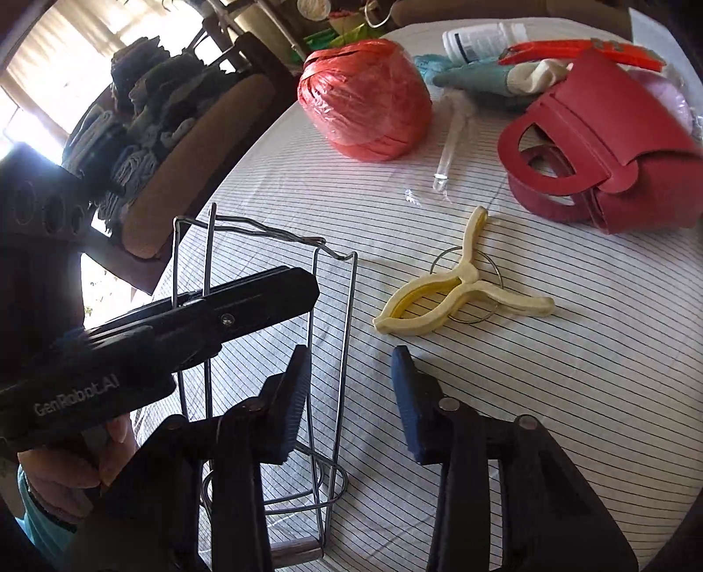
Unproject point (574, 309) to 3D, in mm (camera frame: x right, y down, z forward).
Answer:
(92, 10, 82)

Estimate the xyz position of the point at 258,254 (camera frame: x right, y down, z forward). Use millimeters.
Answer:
(-66, -21, 189)

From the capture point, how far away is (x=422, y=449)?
0.06 meters

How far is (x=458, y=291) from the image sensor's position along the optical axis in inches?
4.03

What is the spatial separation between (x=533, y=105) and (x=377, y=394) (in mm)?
162

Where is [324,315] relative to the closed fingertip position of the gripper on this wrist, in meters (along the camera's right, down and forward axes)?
(-0.014, -0.020, 0.009)

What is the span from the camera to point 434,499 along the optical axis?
0.251 ft

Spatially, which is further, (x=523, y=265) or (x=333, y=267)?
(x=333, y=267)

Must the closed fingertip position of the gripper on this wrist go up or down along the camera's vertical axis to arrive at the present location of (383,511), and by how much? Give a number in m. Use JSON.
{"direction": "down", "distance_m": 0.056}

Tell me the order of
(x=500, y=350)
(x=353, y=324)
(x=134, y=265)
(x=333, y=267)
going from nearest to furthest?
(x=500, y=350), (x=353, y=324), (x=333, y=267), (x=134, y=265)

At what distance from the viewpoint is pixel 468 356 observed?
98 mm

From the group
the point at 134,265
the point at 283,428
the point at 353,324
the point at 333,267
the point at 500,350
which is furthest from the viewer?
the point at 134,265

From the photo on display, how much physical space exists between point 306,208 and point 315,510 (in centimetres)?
18.3

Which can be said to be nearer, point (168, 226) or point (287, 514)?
point (287, 514)

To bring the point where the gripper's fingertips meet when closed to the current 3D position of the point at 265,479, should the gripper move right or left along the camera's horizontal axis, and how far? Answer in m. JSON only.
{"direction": "left", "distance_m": 0.044}

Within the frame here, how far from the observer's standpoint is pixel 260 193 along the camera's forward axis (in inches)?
9.07

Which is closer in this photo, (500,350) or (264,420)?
(264,420)

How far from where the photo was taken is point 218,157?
0.67 metres

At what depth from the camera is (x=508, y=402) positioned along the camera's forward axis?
0.08 metres

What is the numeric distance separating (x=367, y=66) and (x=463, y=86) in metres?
0.09

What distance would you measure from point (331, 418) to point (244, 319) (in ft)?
0.21

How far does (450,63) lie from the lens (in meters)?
0.15

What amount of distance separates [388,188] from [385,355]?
9.9 cm

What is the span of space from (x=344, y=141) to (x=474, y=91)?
4.19 inches

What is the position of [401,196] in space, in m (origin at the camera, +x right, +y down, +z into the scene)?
(0.031, -0.051, 0.150)

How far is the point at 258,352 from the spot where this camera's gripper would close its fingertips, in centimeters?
5.7

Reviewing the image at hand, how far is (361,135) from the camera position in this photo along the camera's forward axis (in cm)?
15.4
